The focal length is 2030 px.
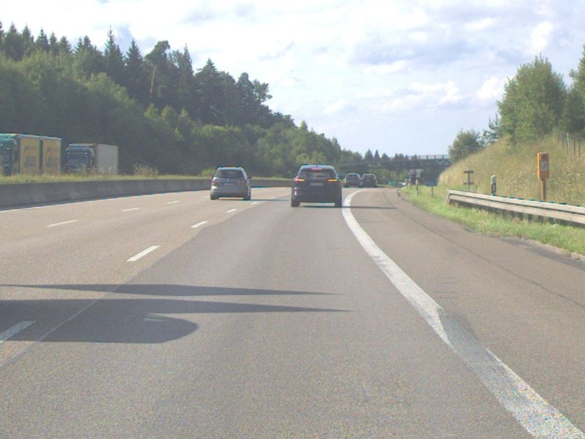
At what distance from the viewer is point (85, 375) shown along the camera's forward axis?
48.1 ft

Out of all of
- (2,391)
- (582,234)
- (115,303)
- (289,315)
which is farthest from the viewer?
(582,234)

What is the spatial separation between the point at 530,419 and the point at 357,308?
9472 mm

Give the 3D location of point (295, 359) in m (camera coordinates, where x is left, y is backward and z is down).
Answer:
(-0.02, -16.01, 1.10)

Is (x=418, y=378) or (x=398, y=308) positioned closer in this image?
(x=418, y=378)

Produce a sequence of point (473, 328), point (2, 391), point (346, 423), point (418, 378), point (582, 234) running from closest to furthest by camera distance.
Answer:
point (346, 423) < point (2, 391) < point (418, 378) < point (473, 328) < point (582, 234)

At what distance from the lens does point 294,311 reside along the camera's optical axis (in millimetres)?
21260

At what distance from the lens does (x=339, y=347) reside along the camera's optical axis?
17.1 metres

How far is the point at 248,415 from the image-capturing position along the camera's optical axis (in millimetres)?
12469

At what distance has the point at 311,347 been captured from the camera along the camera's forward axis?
55.9 ft

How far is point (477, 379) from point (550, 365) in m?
1.33

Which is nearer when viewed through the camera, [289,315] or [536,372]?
[536,372]

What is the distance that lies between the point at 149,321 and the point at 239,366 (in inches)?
167

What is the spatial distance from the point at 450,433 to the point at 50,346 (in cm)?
603

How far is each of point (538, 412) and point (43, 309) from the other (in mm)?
9288

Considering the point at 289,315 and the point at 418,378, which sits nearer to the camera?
the point at 418,378

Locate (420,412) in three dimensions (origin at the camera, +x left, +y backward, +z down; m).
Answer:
(-0.80, -12.74, 1.20)

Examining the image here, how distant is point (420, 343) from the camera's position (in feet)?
57.7

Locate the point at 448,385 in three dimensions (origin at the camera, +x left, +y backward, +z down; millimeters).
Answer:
(-1091, -14258, 1158)

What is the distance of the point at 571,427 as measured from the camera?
39.3 feet

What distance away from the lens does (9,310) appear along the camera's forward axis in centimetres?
2101

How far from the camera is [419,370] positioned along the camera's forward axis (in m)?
15.3

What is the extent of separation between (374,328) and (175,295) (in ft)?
16.8
